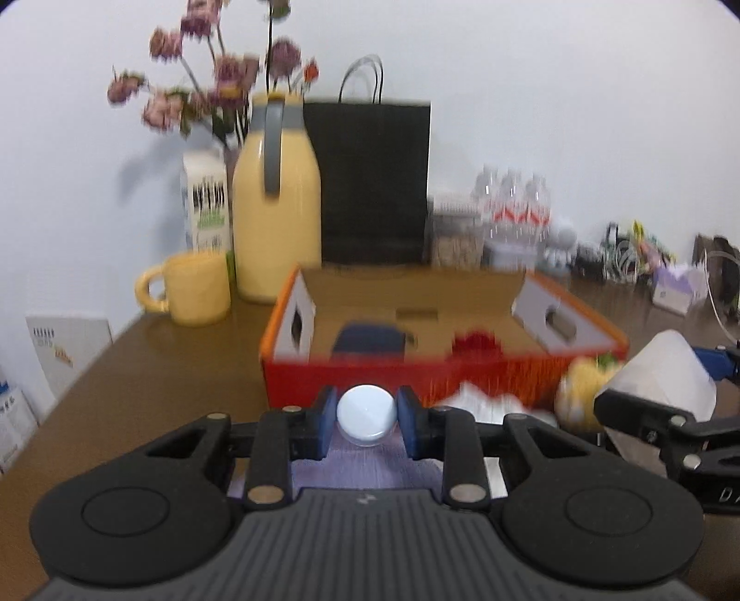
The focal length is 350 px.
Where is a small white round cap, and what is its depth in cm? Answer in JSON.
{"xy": [366, 415], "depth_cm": 13.1}
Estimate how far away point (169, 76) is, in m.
0.56
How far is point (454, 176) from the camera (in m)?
0.70
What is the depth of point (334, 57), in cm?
58.2
